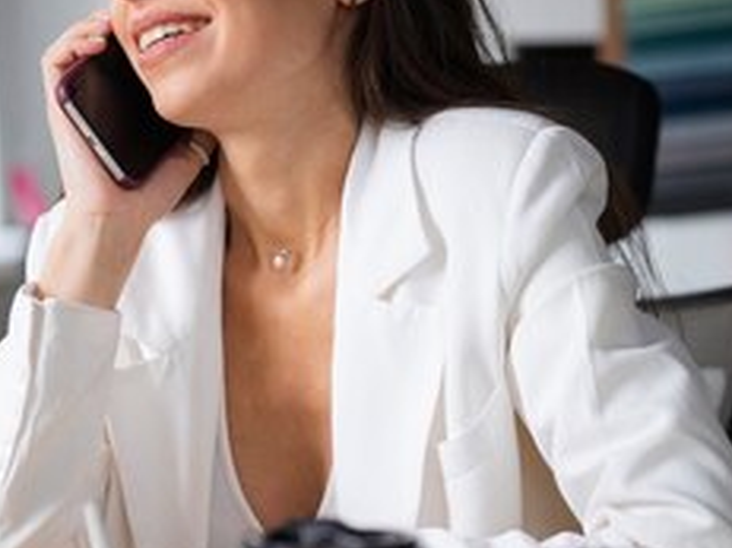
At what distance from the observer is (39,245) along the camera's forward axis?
1.99 meters

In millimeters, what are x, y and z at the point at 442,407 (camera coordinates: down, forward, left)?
(102, 1823, -58)

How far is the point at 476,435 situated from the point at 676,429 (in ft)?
0.84

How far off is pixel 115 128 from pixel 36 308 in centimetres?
24

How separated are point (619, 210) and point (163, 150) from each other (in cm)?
42

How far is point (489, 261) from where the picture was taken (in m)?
1.82

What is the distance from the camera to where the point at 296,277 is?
6.71 feet

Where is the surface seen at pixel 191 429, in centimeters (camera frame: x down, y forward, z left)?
(12, 189, 14)

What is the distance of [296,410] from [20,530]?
35 cm

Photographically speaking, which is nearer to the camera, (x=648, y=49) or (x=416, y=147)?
(x=416, y=147)

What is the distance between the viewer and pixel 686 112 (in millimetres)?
4330

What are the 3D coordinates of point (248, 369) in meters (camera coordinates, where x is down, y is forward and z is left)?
(0.08, 2.01, 0.10)

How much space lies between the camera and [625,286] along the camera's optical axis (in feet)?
5.81

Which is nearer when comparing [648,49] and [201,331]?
[201,331]

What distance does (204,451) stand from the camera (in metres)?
1.89

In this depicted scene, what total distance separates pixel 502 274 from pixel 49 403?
356 millimetres

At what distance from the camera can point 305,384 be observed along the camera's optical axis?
1989 mm

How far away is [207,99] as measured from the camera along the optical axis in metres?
1.95

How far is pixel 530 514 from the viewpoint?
6.15 feet

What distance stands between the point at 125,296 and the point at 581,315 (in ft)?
1.40
